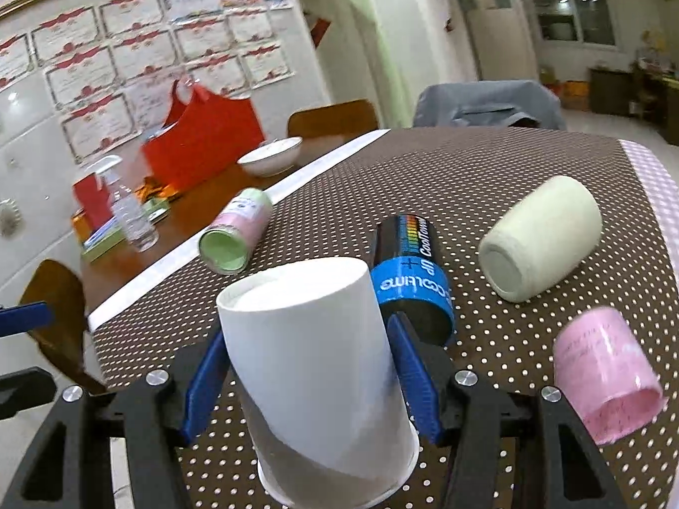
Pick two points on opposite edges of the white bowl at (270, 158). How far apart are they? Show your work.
Actual span: about 14.3 cm
Edge pixels: (243, 169), (300, 148)
Apparent span = sqrt((300 - 243)^2 + (169 - 148)^2) = 61 px
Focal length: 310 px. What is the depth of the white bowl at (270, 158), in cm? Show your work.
Depth = focal length * actual span / apparent span = 310 * 14.3 / 61 = 72.7 cm
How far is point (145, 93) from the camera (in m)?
0.926
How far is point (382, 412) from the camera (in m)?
0.083
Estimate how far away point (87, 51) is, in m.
0.715
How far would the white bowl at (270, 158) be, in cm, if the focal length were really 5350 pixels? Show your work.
Depth = focal length * actual span / apparent span = 5350 * 14.3 / 61 = 1254.2 cm
